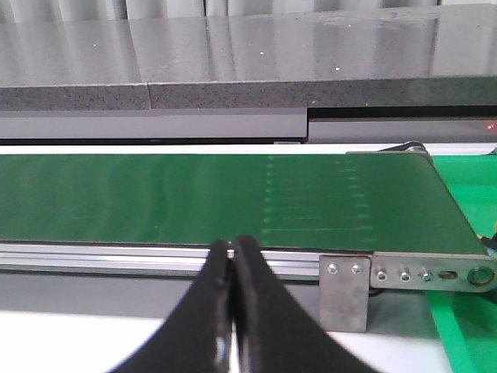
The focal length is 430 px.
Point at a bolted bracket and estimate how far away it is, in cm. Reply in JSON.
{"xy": [343, 272], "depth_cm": 29.7}
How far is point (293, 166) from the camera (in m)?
0.413
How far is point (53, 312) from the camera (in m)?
0.365
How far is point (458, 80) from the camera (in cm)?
54.8
